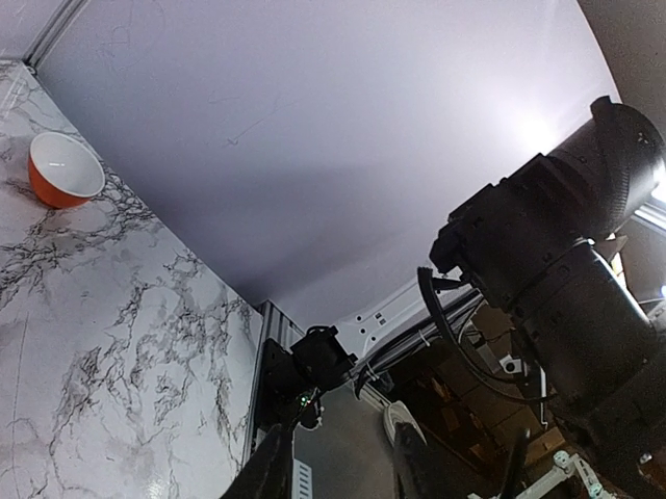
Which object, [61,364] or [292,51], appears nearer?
[61,364]

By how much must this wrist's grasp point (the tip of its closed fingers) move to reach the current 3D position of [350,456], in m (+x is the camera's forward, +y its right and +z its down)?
(0.476, 0.018, 0.310)

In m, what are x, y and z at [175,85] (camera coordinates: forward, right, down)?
(0.530, -0.293, -0.305)

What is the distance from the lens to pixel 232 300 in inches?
23.65

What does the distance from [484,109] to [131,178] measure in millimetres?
686

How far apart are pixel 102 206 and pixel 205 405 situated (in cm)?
32.3

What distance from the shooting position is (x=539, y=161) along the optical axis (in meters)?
0.159

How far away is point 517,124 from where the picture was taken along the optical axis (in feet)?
1.999

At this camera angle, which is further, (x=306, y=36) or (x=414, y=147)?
(x=414, y=147)

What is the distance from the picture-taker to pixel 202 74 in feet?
1.738

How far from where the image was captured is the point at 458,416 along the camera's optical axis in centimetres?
356.9

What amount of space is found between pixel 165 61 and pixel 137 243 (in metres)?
0.333

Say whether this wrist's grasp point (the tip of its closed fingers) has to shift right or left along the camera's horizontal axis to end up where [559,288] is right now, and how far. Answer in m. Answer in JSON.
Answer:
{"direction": "right", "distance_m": 0.093}

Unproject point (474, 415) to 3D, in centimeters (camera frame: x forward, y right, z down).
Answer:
(357.4, 154.9, 182.3)

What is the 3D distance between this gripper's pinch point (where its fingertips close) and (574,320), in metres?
0.105

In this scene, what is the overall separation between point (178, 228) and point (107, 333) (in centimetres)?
33.9

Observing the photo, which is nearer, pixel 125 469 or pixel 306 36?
pixel 125 469

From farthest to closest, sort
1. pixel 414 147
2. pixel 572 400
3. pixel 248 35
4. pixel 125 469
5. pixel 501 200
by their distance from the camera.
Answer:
pixel 414 147
pixel 248 35
pixel 125 469
pixel 501 200
pixel 572 400

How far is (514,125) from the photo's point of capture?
0.610 metres

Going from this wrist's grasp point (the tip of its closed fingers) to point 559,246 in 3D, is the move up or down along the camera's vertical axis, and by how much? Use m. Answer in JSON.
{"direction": "up", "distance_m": 0.058}

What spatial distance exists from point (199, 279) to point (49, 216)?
0.270 meters

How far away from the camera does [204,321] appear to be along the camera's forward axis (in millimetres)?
497

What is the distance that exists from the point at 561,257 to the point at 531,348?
4.4cm

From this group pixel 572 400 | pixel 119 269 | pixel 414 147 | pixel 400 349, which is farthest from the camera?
pixel 400 349

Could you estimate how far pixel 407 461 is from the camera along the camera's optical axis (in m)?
0.073

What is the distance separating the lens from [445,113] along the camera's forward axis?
1.958ft

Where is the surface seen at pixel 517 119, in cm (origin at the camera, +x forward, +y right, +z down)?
(60.4, 35.5, -27.5)
